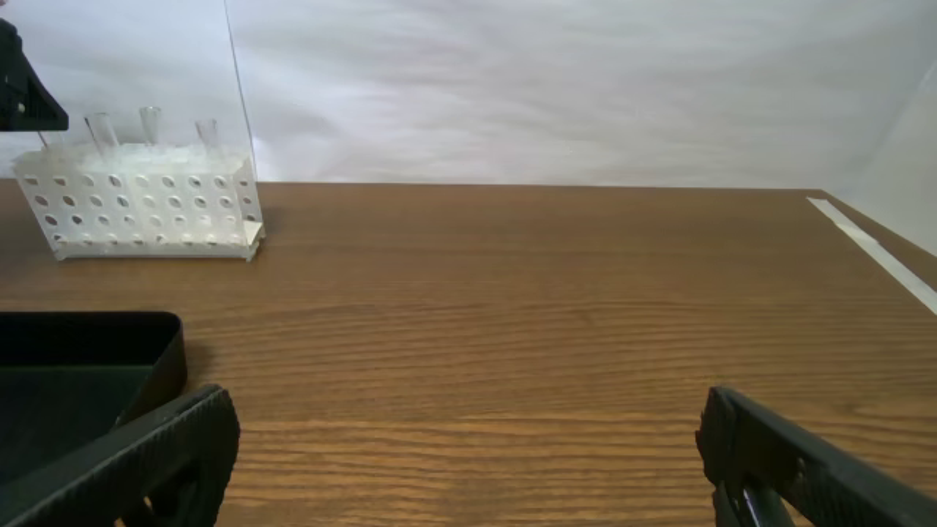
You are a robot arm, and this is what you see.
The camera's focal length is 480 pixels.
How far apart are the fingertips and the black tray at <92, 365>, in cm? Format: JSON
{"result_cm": 34.3}
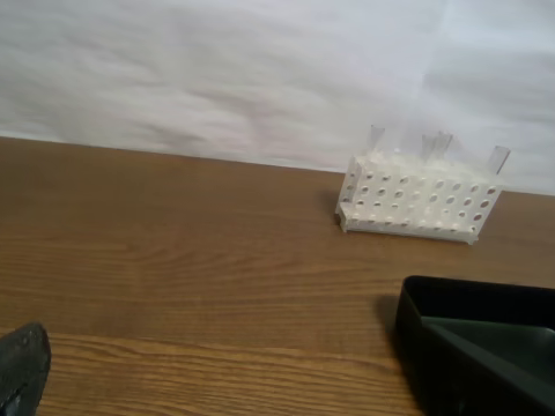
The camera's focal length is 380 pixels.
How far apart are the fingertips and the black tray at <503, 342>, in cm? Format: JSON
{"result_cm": 36.0}
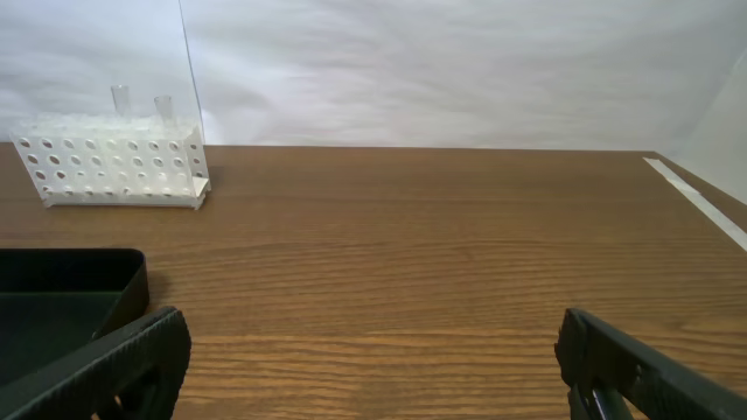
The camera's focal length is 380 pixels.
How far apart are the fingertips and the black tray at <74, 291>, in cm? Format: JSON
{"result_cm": 34.2}
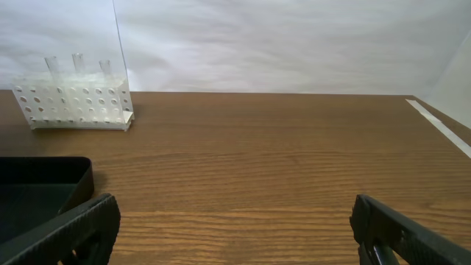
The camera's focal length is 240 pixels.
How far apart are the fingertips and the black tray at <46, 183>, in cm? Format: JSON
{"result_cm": 34.3}
